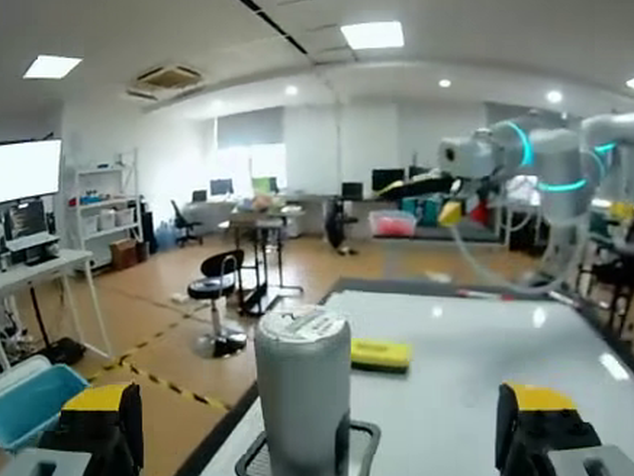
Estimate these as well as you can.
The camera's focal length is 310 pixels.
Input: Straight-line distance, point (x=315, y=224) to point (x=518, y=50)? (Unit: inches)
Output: Straight line: 159.1 inches.
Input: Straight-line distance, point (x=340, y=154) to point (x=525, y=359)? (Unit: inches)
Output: Straight line: 182.6 inches.
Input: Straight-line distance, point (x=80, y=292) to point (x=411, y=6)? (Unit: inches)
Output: Straight line: 177.1 inches.
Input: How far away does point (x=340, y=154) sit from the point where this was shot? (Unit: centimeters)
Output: Point (x=340, y=154) sits about 476.4 centimeters away.
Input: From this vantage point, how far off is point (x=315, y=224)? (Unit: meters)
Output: The depth is 5.153 meters.
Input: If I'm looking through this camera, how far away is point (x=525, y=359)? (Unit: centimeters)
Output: Depth: 38.3 centimeters.
